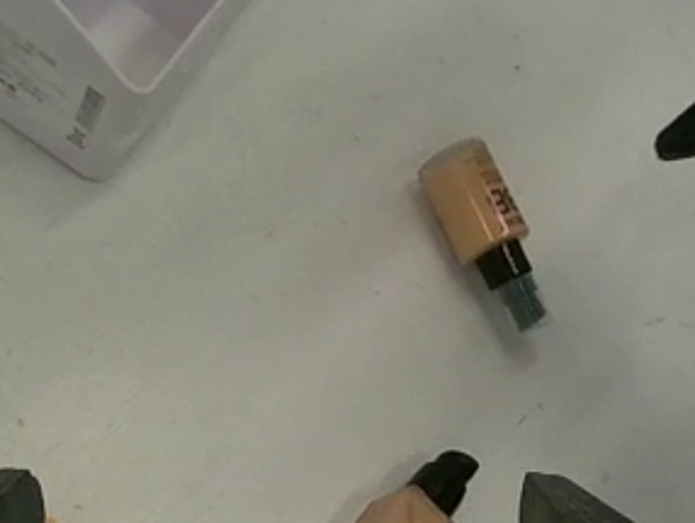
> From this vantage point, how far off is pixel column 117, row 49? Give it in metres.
0.440
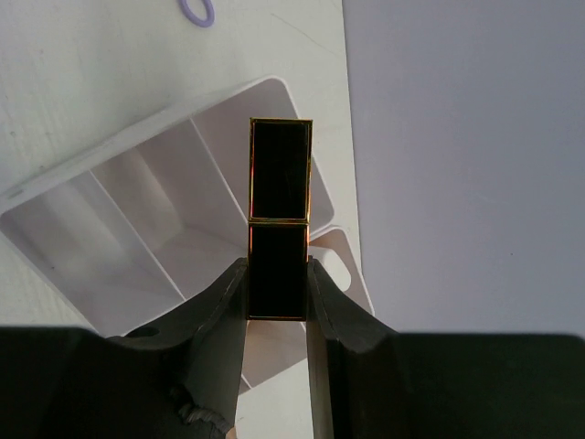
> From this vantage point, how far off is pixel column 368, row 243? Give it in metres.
0.459
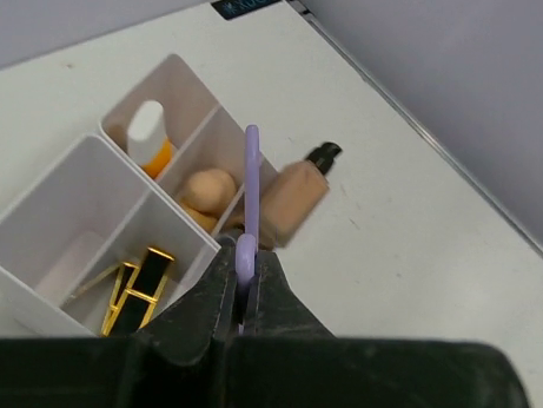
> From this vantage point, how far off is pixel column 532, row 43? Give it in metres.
0.531
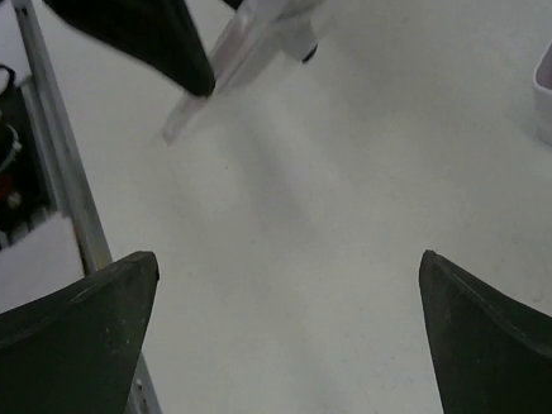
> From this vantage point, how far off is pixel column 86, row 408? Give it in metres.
0.107
